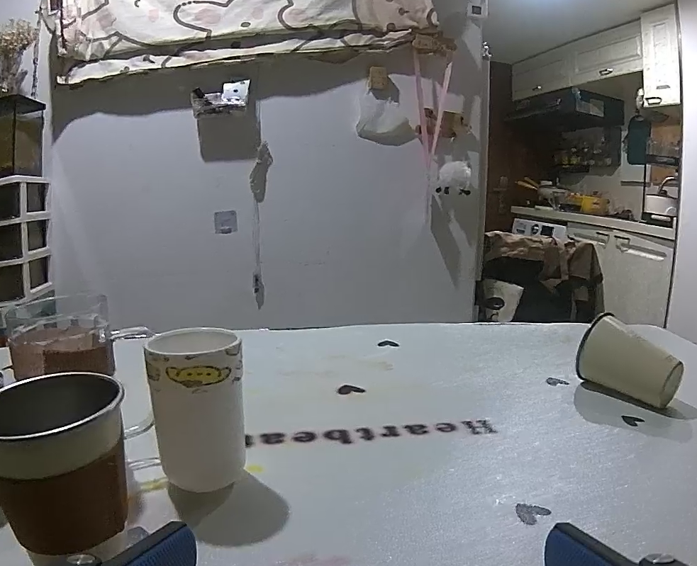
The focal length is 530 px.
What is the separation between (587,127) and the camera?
3.24m

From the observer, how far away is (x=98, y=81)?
1188mm

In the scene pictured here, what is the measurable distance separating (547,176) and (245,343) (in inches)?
137.11

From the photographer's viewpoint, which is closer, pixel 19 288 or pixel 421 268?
pixel 19 288

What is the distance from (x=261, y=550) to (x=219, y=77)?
1.23m

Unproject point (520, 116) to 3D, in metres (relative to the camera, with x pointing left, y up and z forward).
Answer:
(-1.148, 1.200, 3.417)

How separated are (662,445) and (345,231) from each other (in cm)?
105.7

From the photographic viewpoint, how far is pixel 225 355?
1.044 feet

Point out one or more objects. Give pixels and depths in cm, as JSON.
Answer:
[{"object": "brown-sleeved metal tumbler", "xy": [53, 465], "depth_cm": 19.6}]

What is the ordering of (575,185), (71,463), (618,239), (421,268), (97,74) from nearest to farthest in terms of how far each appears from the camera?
(71,463)
(97,74)
(421,268)
(618,239)
(575,185)

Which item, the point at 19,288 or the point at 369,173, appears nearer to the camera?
the point at 19,288

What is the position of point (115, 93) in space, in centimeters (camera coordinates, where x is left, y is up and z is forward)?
(59.0, 51.9, 121.5)

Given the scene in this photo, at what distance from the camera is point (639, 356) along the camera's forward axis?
49.3 centimetres

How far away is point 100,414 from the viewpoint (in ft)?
0.70

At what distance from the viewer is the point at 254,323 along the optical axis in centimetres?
137.7

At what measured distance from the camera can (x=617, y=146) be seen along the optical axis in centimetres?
298.3

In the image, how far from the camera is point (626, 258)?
2306mm

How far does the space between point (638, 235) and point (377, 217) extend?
151.7 centimetres
